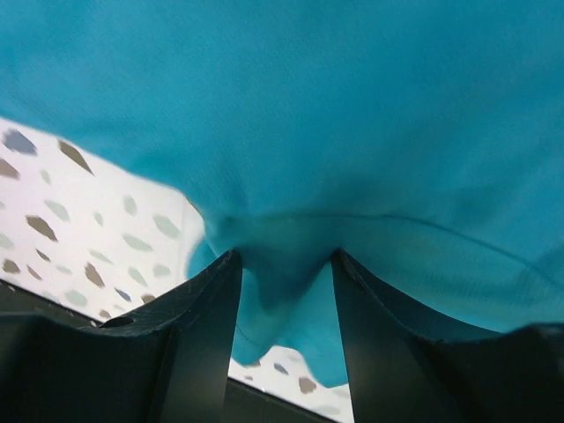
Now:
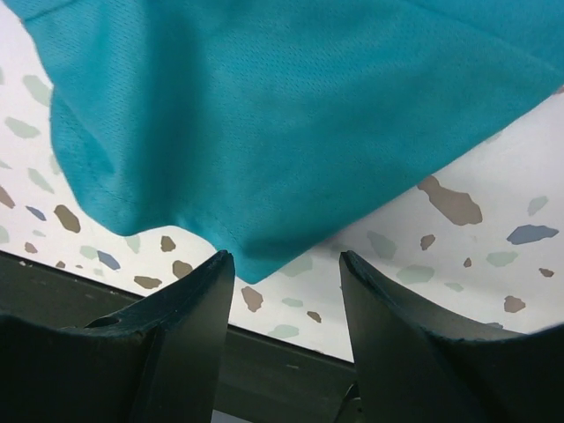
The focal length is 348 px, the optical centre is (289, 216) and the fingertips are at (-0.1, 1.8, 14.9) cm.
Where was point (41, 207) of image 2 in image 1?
[130, 292]
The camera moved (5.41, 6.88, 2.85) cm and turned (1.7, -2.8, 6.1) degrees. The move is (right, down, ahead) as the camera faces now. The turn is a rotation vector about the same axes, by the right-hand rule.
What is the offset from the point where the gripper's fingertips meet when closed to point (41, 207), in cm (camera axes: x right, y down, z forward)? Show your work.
Match in image 1: (130, 292)
Lens distortion: small
Without the rotation = (130, 292) rotated by (-1.7, 2.8, -6.1) degrees = (158, 317)
Parallax in x = 158 - 41 = 117 px
Pixels from centre = 158 - 289 = -131 px
Depth = (focal length × move right - pixels from centre × move ahead) / parallax = (348 × 5.41 - (-131) × 2.85) / 117 = (1882.68 - (-373.35)) / 117 = 2256.03 / 117 = 19.3 cm
Right of the camera ≈ -14.0 cm
Down from the camera ≈ -0.5 cm
From the fingertips = (right, down, depth) - fingertips = (-14.0, -0.5, 19.3) - (-0.1, 1.8, 14.9) = (-13.9, -2.3, 4.4) cm
Between the fingers? no
